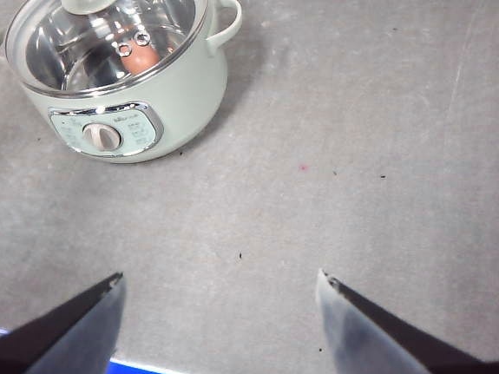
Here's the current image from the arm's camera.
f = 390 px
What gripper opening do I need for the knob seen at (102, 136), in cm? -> 3.8 cm
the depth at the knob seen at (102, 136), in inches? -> 16.3 in
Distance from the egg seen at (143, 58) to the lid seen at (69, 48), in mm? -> 88 mm
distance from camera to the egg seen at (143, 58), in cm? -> 50.5 cm
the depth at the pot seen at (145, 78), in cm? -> 38.3 cm
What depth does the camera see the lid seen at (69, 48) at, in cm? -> 48.3 cm
